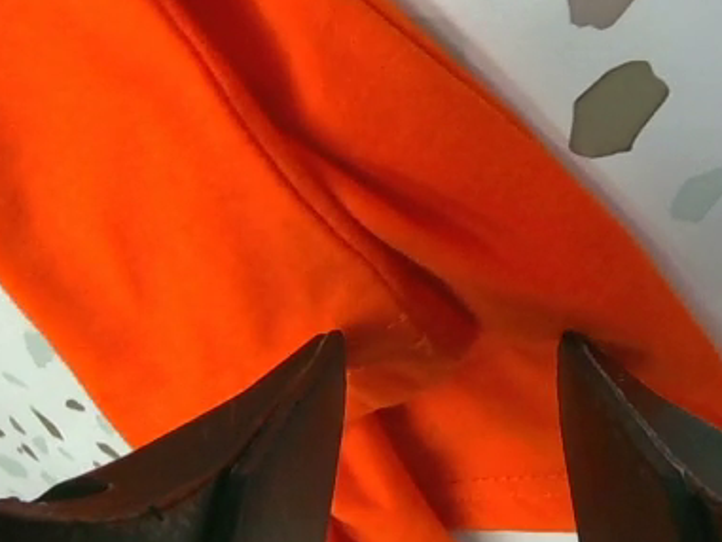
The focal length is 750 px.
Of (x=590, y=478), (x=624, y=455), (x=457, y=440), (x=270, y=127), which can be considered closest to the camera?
(x=624, y=455)

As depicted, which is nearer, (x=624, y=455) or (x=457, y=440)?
(x=624, y=455)

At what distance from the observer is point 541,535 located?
20.1 centimetres

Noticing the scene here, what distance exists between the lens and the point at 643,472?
0.081 metres

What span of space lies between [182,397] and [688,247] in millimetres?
121

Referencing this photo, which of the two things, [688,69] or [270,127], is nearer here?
[688,69]

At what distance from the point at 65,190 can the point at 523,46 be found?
0.099 metres

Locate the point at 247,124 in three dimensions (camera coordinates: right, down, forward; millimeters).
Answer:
(-20, -26, 136)

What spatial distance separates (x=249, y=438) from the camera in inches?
3.70

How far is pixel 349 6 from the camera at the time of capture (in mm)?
123

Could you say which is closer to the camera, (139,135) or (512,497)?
(139,135)

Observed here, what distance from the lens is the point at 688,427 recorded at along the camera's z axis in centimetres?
9.1

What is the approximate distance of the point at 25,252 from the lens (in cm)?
17.3

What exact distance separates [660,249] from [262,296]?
0.079m

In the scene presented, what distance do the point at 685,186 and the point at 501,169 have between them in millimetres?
31

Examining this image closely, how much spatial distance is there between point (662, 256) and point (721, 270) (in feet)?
0.034

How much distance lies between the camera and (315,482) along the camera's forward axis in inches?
4.75

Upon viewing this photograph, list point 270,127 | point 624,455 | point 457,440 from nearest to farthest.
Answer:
1. point 624,455
2. point 270,127
3. point 457,440

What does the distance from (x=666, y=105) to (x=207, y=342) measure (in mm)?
108

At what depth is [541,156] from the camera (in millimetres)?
126

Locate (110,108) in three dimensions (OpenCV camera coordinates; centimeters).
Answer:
(-4.7, -3.1, 14.7)

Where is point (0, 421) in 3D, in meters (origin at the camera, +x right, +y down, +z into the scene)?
(-0.150, 0.063, 0.334)

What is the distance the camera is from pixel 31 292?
180 millimetres
